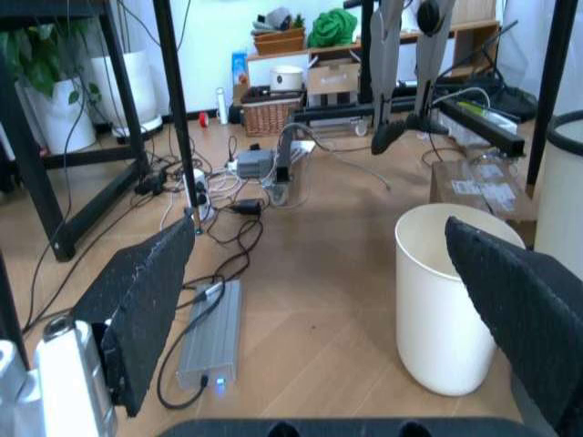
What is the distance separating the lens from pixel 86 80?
2.274 metres

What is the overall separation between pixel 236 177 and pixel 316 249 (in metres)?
0.721

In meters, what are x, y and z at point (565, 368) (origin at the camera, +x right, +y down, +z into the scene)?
(0.065, 0.026, 0.068)

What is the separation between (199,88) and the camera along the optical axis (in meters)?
2.597

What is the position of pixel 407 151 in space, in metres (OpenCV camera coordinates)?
(0.657, -0.283, 1.621)

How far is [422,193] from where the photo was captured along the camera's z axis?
1270 millimetres

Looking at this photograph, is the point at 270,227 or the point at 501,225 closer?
the point at 501,225

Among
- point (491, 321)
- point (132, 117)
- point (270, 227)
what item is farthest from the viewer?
point (132, 117)

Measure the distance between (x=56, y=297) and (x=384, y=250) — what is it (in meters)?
1.141

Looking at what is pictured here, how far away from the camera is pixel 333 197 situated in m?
1.336

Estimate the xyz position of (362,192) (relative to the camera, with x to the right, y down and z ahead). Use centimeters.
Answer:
(33.3, -9.3, 133.7)

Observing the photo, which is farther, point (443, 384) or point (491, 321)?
point (443, 384)

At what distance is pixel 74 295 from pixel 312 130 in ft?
4.923

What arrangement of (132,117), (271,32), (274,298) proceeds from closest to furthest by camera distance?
(274,298) → (132,117) → (271,32)

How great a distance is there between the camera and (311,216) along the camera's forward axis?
48.40 inches

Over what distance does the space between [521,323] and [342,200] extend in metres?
1.233

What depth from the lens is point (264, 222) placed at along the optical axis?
123.6 cm

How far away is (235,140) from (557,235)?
1931 mm

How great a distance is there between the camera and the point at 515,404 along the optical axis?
58.3 centimetres

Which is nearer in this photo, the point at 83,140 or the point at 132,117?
the point at 132,117

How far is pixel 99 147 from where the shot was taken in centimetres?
237.8

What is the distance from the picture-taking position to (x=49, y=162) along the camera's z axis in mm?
1770

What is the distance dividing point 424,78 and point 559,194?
2.913 feet
